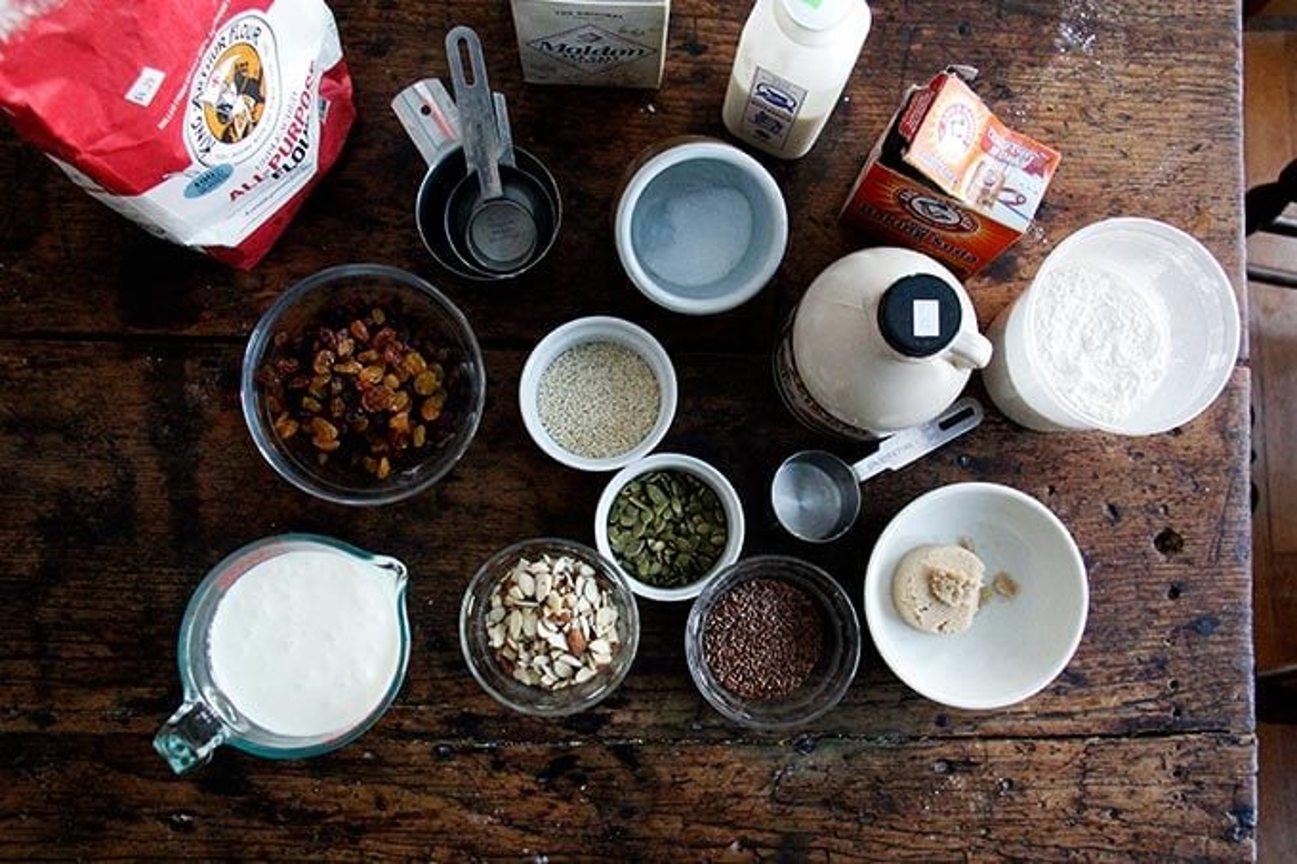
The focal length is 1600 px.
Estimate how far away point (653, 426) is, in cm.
93.3
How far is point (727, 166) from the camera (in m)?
0.91
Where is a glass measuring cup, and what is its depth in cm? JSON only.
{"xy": [216, 706], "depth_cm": 88.4}
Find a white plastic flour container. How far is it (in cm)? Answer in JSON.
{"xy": [1116, 334], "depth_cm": 92.4}
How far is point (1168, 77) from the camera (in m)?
0.97
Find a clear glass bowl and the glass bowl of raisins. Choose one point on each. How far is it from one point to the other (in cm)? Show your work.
Clear glass bowl: pixel (428, 332), depth ≈ 93.8 cm
Glass bowl of raisins: pixel (363, 384), depth ≈ 90.6 cm
Difference across the image ≈ 4.5 cm
Depth difference = 93.8 - 90.6 = 3.2 cm
Straight-line distance = √(difference across the image² + depth difference²) = √(4.5² + 3.2²) = 5.5 cm
